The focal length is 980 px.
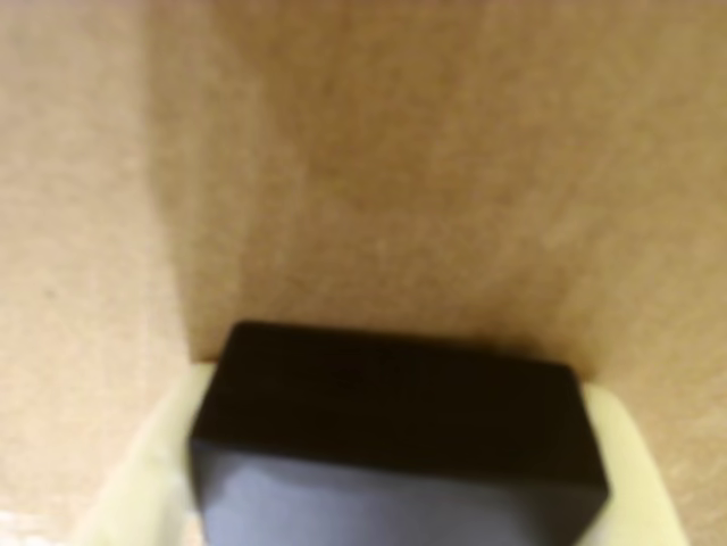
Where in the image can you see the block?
(397, 428)

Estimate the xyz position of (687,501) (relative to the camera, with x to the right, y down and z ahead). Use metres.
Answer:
(0.040, 0.030, 0.121)

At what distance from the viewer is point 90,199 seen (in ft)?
0.276

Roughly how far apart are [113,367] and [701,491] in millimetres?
72

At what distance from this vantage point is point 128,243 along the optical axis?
8.8 cm

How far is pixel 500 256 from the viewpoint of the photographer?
0.089 metres

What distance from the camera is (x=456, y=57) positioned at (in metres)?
0.075

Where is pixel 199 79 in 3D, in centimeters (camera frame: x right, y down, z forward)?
(-1.3, -1.5, 7.6)

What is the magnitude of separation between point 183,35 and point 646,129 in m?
0.038

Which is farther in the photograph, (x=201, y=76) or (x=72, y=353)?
(x=72, y=353)

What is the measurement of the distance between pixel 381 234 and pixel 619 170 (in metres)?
0.022

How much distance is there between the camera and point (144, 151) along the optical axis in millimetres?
81

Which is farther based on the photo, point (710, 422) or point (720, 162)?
point (710, 422)

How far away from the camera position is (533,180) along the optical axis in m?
0.084

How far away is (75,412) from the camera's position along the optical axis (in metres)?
0.105

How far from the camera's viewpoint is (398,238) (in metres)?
0.088

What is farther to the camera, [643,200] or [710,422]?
[710,422]
